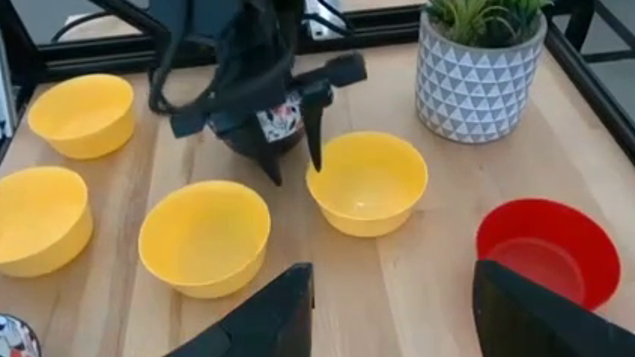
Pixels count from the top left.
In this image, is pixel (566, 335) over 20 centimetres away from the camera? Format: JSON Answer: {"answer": false}
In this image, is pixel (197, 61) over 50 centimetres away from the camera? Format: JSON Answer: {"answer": true}
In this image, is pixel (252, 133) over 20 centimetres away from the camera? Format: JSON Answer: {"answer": true}
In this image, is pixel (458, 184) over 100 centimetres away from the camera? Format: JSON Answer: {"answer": false}
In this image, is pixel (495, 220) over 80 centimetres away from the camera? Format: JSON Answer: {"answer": false}
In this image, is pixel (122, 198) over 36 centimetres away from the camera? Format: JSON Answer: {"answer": true}
